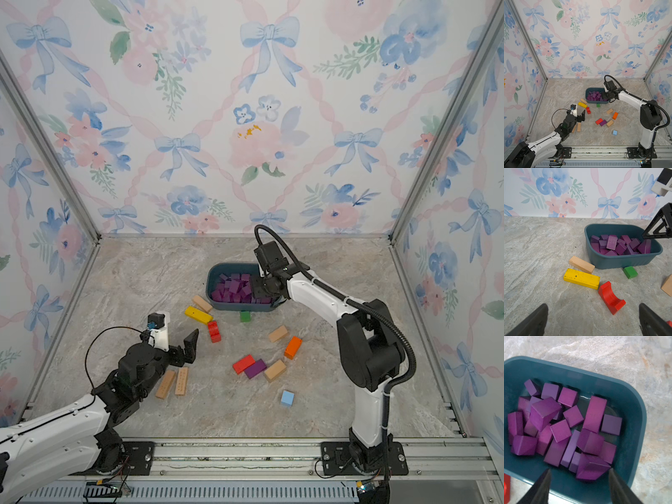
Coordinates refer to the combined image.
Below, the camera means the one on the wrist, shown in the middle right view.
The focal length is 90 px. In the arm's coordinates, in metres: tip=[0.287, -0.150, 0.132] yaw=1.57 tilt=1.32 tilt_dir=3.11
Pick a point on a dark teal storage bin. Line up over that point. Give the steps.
Dark teal storage bin: pixel (621, 260)
Where the gripper would land: (584, 334)
Gap right in the image ≈ 0.087 m
Gap up in the image ≈ 0.144 m
Image right, in the arm's axes = (cos(yaw), sin(yaw)) = (cos(1.57), sin(1.57)) = (0.001, 1.000)
Image up, in the arm's axes = (-sin(yaw), cos(yaw)) = (-1.000, 0.001)
Move = gap right × image right + gap up × image up = 0.087 × (0.001, 1.000) + 0.144 × (-1.000, 0.001) = (-0.144, 0.087) m
Target = tip + move = (0.287, -0.150) + (-0.144, 0.087) = (0.143, -0.063) m
Length of the move = √((-0.144)² + 0.087²) = 0.168 m
Lined up to begin with (within 0.02 m)? 0.168 ≥ 0.02, so no
